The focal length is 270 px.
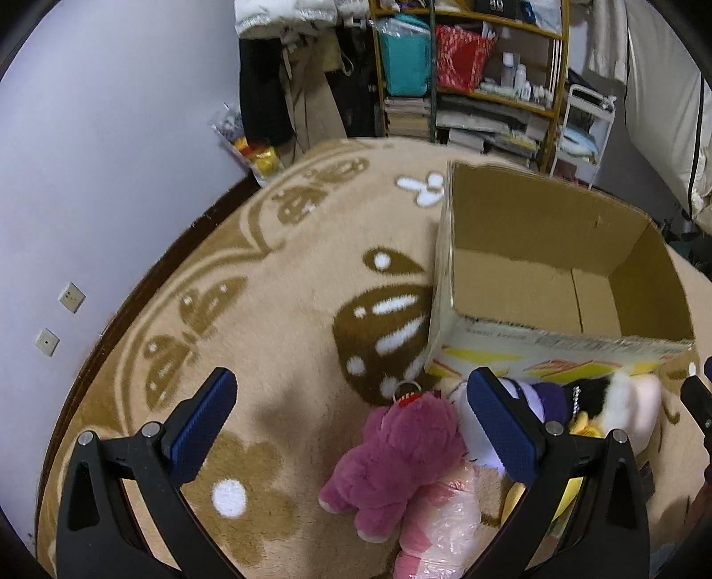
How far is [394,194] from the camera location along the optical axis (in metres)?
0.345

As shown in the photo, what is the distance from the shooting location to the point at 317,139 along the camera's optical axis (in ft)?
3.228

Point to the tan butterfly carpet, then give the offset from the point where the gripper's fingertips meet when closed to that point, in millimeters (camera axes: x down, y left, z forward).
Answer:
(267, 321), offset (-5, 81, 124)

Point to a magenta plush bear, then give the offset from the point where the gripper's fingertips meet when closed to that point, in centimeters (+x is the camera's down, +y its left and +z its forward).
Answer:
(401, 454), offset (6.6, -3.0, 1.5)

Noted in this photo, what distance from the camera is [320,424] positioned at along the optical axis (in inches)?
7.77

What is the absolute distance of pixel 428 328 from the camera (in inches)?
9.29

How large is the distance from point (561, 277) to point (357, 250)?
0.235 meters

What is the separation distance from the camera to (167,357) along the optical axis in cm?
25.1

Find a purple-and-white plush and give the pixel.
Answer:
[534, 401]

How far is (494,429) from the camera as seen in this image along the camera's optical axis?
78 millimetres

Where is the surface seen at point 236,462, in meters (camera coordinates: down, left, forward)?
(0.142, 0.096, 0.180)

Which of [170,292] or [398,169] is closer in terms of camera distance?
[170,292]

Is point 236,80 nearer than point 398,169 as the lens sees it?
No

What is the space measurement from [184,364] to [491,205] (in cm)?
32.9

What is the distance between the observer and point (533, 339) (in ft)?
0.401

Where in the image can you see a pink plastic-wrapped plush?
[441, 521]

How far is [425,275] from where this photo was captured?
0.264 meters

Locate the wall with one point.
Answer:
[111,147]

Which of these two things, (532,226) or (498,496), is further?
(532,226)

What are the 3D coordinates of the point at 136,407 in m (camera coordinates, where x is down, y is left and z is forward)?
(0.131, 0.242, 0.216)

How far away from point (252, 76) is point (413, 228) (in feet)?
2.857

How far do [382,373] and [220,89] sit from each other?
3.867 ft
